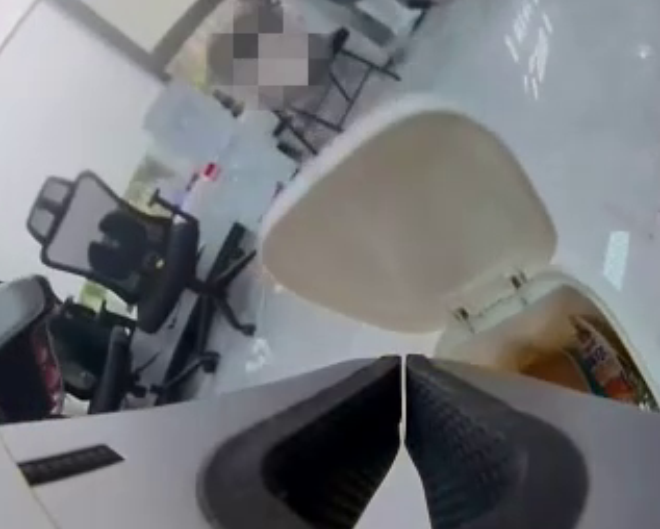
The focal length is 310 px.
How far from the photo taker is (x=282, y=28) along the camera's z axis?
1.309 meters

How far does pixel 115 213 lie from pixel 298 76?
3.643ft

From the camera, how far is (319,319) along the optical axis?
117.3 centimetres

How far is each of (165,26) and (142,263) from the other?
1501mm

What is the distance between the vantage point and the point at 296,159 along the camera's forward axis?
1.800m

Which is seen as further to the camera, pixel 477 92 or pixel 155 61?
pixel 155 61

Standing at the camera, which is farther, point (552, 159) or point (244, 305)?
point (244, 305)

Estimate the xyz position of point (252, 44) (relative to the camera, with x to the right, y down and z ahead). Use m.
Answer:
(-0.410, -0.994, 1.275)

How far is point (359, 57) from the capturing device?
1328 millimetres

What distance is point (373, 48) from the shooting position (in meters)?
1.427

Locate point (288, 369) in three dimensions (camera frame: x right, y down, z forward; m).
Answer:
(-0.160, 0.389, 1.202)

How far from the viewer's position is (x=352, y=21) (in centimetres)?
136.1

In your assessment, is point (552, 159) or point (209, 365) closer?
point (552, 159)

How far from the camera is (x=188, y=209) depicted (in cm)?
189.0

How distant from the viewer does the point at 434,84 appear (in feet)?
3.704

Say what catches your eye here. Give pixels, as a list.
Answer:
- raised lid (407,217)

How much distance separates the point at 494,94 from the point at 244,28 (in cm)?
118.2

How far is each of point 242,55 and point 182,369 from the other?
1.742 metres
